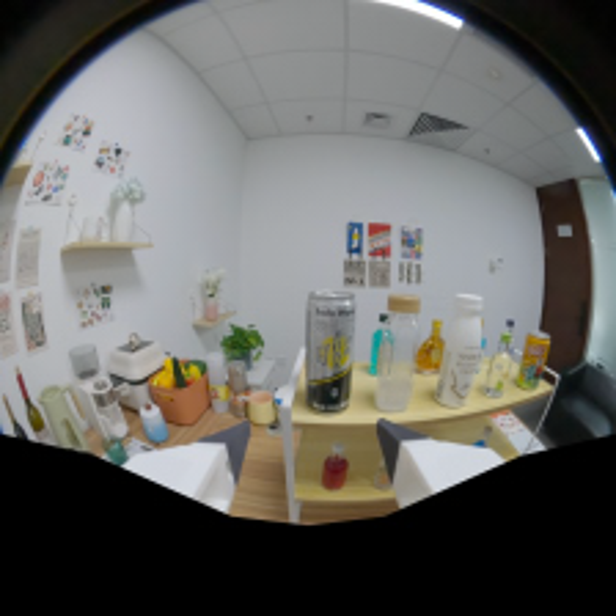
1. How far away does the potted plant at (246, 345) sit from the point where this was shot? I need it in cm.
143.2 cm.
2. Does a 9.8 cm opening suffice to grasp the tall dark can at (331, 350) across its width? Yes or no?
Yes.
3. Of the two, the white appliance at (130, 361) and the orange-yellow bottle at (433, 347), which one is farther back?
The white appliance.
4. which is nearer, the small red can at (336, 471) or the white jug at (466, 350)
The white jug.
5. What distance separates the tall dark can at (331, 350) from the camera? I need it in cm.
25.1 cm.
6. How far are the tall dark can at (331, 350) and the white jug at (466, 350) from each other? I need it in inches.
6.6 in.
